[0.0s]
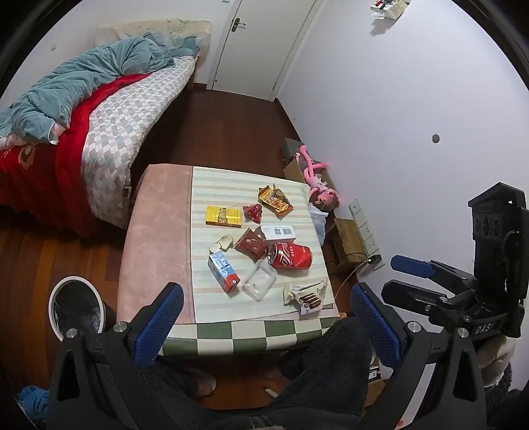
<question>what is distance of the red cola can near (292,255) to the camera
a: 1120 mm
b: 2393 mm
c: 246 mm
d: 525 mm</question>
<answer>d</answer>
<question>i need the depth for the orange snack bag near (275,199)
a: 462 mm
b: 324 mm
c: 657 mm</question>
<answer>c</answer>
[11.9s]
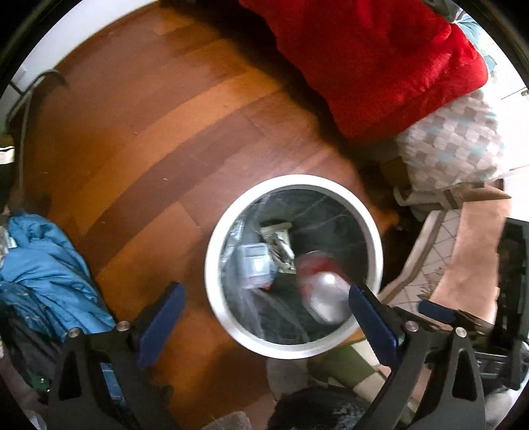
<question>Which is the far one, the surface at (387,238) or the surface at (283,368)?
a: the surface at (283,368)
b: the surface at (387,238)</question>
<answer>b</answer>
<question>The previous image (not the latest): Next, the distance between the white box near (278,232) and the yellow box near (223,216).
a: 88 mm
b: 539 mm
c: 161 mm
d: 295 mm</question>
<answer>c</answer>
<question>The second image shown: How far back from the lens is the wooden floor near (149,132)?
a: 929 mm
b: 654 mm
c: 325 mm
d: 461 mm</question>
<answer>d</answer>
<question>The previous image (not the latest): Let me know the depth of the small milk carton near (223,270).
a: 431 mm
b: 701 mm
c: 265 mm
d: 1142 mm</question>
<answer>a</answer>
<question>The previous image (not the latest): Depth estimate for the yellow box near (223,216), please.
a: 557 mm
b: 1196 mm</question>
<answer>a</answer>
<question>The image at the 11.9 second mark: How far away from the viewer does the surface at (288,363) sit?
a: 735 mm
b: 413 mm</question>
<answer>b</answer>
